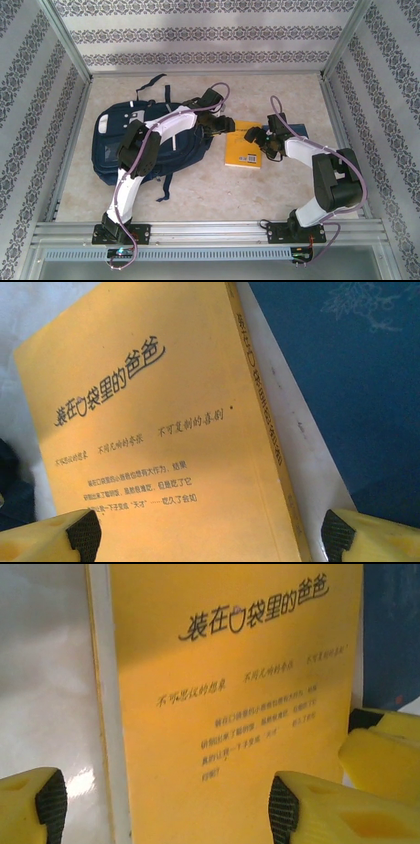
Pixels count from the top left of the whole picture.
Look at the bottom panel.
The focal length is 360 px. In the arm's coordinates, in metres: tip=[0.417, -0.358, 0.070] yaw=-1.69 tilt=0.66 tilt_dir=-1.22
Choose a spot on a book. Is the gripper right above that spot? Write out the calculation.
Book: at (234, 654)
Where the gripper would land: (98, 733)
Gap right in the picture ≈ 0.052 m
Gap up in the picture ≈ 0.025 m
Picture right, in the arm's axes = (cos(yaw), sin(yaw)) = (cos(-1.69), sin(-1.69)) = (-0.119, -0.993)
Picture up, in the arm's axes = (-sin(yaw), cos(yaw)) = (0.993, -0.119)
Move = gap right · picture right + gap up · picture up = 0.052 · (-0.119, -0.993) + 0.025 · (0.993, -0.119) = (0.019, -0.055) m
New position = tip + move = (0.417, -0.358) + (0.019, -0.055) = (0.436, -0.413) m
Length of the move = √(0.019² + (-0.055)²) = 0.058 m
Lined up (within 0.02 m)? 0.058 ≥ 0.02, so no
